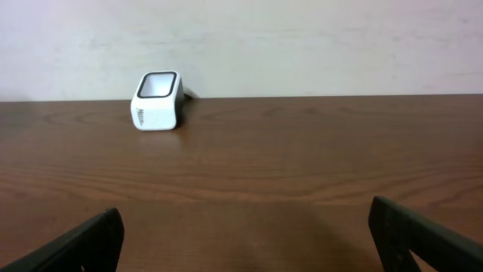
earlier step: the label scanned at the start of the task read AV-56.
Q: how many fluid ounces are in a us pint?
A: there are 16 us fluid ounces in a us pint.
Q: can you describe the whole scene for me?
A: a mostly bare brown wooden tabletop stretches out in front of a plain pale wall. a small white boxy object sits toward the back left, and two dark gripper fingers poke in from the lower left and right corners.
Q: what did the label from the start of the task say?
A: it said AV-56
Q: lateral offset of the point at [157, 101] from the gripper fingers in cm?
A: left by 15.8 centimetres
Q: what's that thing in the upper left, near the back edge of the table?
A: it's a small white boxy object with rounded edges and a greyish panel on top, though i can't tell exactly what it is.
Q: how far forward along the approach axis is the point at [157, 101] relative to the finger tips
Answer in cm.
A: 37.4 centimetres
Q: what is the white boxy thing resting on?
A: it's resting on the brown wooden surface.
